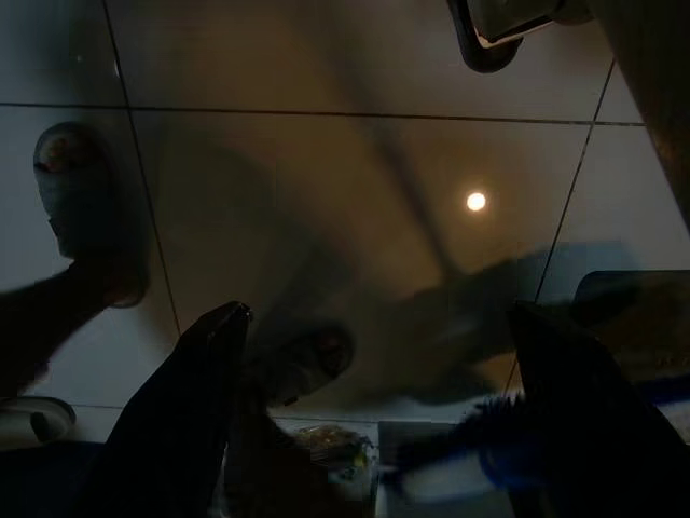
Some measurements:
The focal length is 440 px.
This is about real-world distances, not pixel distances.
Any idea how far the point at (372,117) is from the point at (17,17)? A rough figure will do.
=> 42 cm
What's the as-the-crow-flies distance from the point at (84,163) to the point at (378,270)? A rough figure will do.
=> 41 cm
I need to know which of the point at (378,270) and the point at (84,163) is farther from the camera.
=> The point at (378,270)
